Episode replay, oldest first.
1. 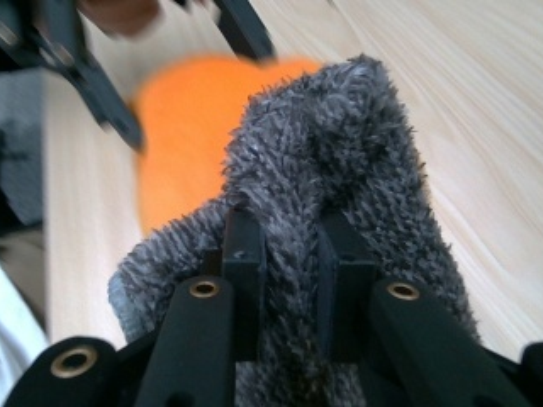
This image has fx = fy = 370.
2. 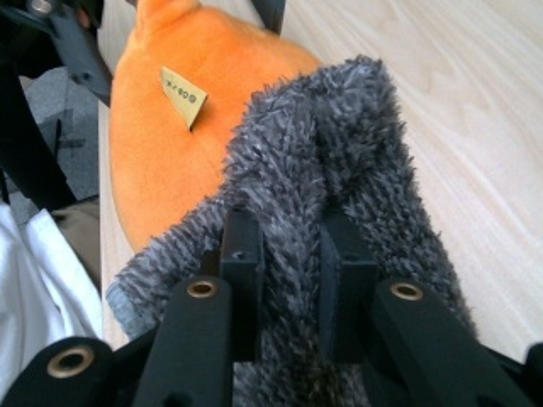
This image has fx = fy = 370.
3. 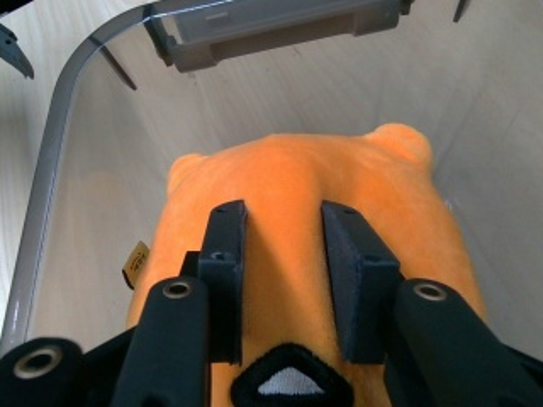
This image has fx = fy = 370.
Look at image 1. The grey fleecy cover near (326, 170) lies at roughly four inches from the camera.
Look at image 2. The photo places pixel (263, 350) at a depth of three inches.
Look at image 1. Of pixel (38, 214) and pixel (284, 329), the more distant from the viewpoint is pixel (38, 214).
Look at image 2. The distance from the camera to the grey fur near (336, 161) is four inches.
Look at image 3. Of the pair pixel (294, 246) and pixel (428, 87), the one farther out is pixel (428, 87).
